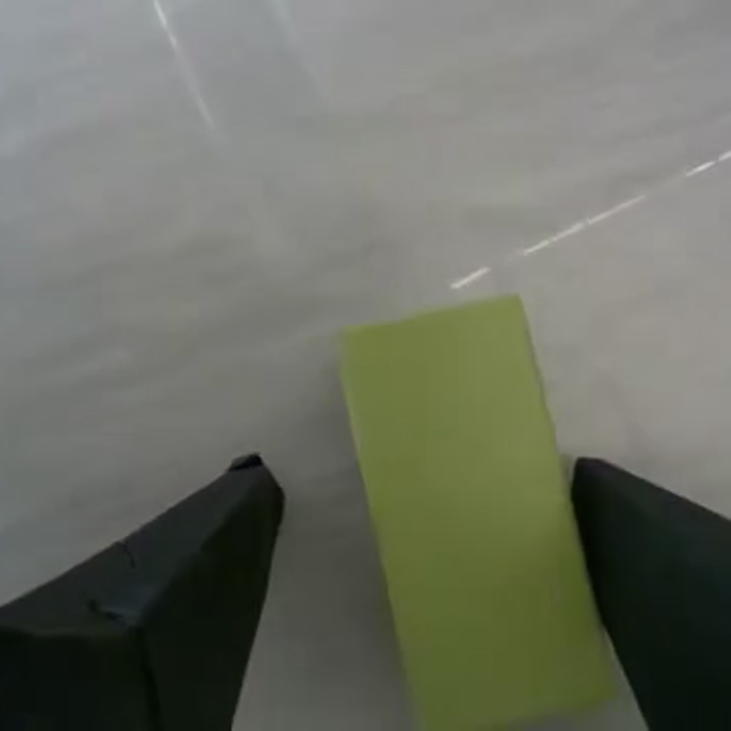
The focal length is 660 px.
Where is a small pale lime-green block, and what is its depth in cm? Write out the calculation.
Location: (453, 433)
Opposite edges: (378, 539), (566, 497)
Apparent span = sqrt((566 - 378)^2 + (539 - 497)^2) = 193 px
Physical span: about 2.7 cm
Distance from the camera = focal length * physical span / apparent span = 660 * 2.7 / 193 = 9.2 cm
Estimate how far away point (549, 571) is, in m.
0.090
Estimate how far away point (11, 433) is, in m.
0.111
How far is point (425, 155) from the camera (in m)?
0.115
